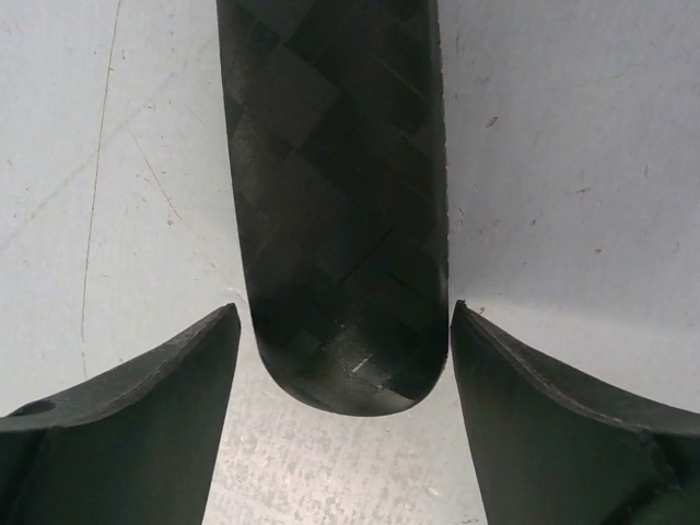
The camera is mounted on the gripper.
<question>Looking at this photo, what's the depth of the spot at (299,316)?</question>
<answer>Depth: 5 in.</answer>
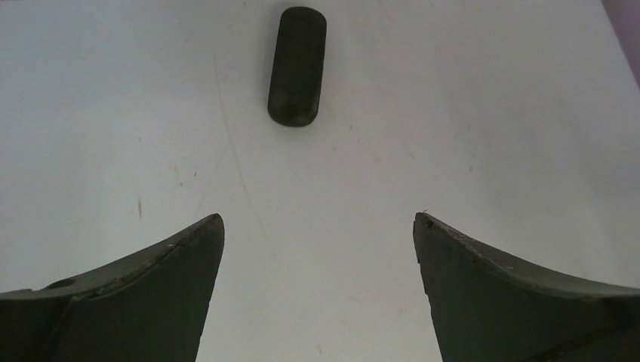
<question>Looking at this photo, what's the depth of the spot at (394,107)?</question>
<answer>Depth: 17 in.</answer>
